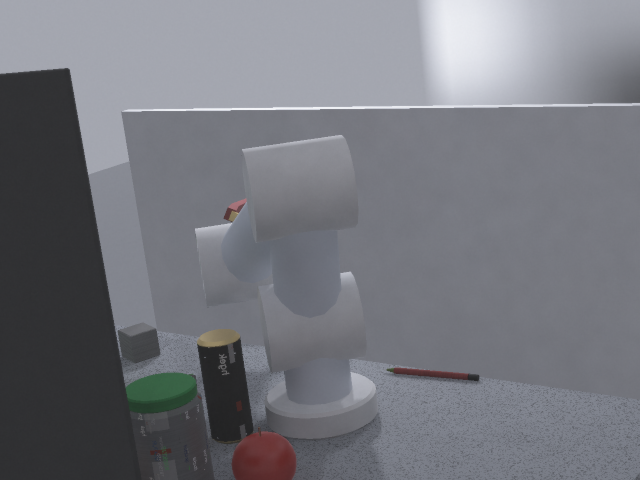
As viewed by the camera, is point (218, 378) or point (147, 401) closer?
point (147, 401)

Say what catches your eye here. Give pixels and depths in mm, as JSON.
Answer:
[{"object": "pen", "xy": [434, 374], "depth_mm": 1506}, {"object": "jar", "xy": [169, 428], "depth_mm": 1214}]

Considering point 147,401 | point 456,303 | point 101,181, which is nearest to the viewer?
point 147,401

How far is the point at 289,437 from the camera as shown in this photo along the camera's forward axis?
1.378 meters

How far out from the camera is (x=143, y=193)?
2270 millimetres

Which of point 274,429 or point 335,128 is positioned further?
point 335,128

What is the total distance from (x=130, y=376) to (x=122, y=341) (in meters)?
0.084

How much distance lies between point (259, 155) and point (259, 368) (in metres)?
0.452

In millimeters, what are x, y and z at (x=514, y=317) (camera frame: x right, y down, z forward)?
(320, 128, 1855)

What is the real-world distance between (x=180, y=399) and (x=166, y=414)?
0.071 ft

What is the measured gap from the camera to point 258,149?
127.7cm

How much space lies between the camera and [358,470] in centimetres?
127.7

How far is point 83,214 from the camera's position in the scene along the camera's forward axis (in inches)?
33.05

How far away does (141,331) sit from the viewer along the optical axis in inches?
66.91

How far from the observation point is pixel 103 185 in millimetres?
6918

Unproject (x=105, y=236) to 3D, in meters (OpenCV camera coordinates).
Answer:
(-1.073, -0.018, 5.643)

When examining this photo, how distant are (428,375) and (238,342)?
291 mm

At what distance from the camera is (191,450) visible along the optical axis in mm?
1232
